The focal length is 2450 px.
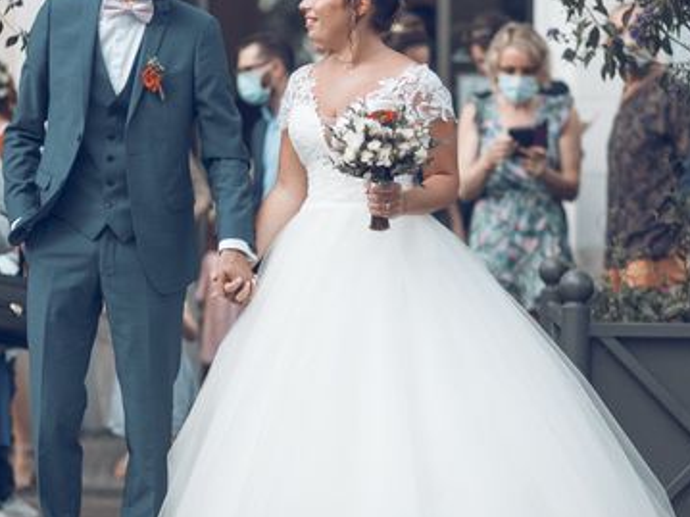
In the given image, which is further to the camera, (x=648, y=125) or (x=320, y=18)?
(x=648, y=125)

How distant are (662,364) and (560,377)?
786 mm

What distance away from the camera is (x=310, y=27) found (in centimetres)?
705

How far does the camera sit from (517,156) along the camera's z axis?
10.00 metres

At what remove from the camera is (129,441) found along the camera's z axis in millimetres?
6881

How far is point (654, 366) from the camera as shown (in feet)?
24.4

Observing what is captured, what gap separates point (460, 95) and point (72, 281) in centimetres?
513

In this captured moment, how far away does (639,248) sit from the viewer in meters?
9.60

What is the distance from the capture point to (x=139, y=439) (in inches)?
270

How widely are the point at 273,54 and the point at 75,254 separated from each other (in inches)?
149

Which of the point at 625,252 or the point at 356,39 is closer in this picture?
the point at 356,39

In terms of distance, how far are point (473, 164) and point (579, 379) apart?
3.26m

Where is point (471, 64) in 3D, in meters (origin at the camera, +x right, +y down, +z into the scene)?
(0.61, -0.93, 11.76)

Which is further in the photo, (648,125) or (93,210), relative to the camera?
(648,125)

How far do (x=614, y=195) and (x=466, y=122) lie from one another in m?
0.72

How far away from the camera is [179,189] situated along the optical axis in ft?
22.7

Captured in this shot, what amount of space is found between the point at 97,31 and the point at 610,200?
11.9 ft

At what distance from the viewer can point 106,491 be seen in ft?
34.9

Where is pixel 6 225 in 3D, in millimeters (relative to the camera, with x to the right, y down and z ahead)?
(-1232, -119, 8895)

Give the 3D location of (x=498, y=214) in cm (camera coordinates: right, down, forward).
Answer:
(63, -18, 1005)

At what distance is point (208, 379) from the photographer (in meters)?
6.84
